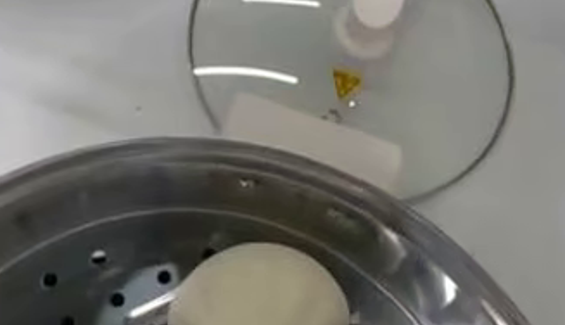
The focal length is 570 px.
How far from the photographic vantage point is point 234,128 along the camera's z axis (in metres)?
0.244

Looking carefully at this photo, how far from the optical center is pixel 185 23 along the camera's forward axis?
0.489 m

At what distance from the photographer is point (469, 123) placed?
48.6 cm

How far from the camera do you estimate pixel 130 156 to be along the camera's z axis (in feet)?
0.684

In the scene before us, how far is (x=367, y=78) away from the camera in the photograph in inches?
18.93

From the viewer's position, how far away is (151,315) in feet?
0.837

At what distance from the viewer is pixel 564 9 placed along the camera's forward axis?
55.2 cm

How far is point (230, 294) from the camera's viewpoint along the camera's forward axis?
218 millimetres

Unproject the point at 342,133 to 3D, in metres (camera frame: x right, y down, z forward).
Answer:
(0.026, -0.012, 0.255)

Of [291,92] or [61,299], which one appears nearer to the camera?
[61,299]

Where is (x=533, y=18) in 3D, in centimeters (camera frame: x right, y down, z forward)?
(22.3, -12.9, 54.1)

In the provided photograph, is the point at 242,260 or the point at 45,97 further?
the point at 45,97

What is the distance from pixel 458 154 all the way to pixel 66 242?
12.96 inches

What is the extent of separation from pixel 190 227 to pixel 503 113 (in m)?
0.327

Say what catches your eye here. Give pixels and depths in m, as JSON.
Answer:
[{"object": "bun", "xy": [258, 306], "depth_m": 0.214}]

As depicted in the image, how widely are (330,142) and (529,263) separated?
27.5 centimetres

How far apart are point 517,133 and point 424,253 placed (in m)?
0.311
